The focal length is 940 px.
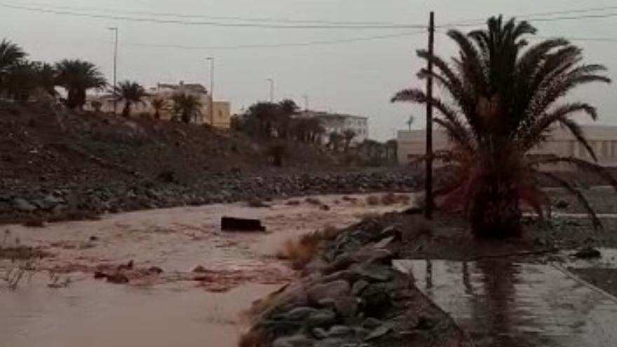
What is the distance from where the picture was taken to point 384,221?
26.4m

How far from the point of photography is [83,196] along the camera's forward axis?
139 ft

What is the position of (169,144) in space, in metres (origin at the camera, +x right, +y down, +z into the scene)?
(-9.30, -1.92, 63.03)

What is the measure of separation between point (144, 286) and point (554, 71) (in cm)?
985

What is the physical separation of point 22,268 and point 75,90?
135 ft

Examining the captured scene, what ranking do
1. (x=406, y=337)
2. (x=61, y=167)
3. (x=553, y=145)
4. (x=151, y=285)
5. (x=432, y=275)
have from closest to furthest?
(x=406, y=337) < (x=432, y=275) < (x=151, y=285) < (x=61, y=167) < (x=553, y=145)

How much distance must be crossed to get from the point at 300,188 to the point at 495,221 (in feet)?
140

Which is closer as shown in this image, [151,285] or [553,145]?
[151,285]

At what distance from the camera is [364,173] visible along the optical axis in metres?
72.2

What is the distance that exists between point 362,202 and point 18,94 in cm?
2177

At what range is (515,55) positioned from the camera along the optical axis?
20.0 metres

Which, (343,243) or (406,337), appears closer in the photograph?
(406,337)

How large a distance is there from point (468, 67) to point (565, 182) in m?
3.17

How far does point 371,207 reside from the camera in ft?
160

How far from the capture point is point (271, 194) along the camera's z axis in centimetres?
5706

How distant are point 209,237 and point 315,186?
31003 millimetres

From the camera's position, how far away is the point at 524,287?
522 inches

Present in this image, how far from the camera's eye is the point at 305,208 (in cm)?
4822

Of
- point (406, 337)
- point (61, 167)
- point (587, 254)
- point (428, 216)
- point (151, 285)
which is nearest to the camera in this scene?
point (406, 337)

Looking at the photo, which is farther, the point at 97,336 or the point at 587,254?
the point at 587,254

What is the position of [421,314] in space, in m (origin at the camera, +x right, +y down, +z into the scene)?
(1.33, 1.67, 11.16)

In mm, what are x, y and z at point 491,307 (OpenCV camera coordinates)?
(2233, 1637, 11531)

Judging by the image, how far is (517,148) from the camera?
62.8 ft
